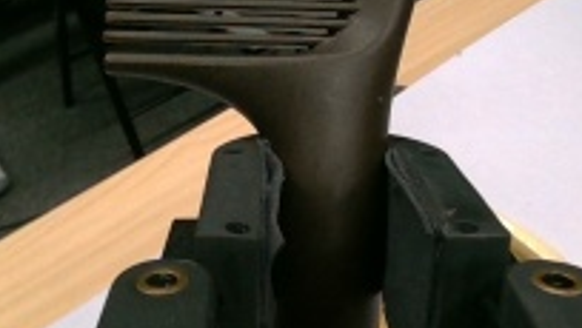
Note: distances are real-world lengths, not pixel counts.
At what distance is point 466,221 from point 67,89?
1503 millimetres

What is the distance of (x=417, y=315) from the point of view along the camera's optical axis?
83mm

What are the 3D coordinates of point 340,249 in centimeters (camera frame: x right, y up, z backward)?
(0.8, -1.4, -10.0)

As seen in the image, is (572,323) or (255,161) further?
(255,161)

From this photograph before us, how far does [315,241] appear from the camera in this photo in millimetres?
99

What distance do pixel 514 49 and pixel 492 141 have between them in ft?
0.348

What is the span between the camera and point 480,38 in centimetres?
52.2

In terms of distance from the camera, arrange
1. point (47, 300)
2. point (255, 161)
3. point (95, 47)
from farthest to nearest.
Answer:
point (95, 47) → point (47, 300) → point (255, 161)

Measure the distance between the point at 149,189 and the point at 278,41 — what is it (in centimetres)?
32.8

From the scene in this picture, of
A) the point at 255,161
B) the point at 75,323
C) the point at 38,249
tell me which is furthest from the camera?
the point at 38,249

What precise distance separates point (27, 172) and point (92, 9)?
50.4cm

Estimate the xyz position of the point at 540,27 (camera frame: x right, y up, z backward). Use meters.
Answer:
(0.192, 0.105, -0.482)

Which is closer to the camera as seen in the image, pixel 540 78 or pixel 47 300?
pixel 47 300

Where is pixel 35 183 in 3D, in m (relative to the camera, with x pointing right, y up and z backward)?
(-0.563, -0.045, -1.355)

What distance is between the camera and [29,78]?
64.39 inches

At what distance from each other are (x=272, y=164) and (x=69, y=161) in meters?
1.392

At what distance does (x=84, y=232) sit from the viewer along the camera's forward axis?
1.280 feet

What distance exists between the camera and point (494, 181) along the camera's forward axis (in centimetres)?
36.9

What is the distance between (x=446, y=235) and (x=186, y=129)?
4.522ft

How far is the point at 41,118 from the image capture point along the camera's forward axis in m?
1.515

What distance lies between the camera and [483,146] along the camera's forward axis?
0.390 m

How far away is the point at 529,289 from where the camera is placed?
2.77 inches

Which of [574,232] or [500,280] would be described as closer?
[500,280]
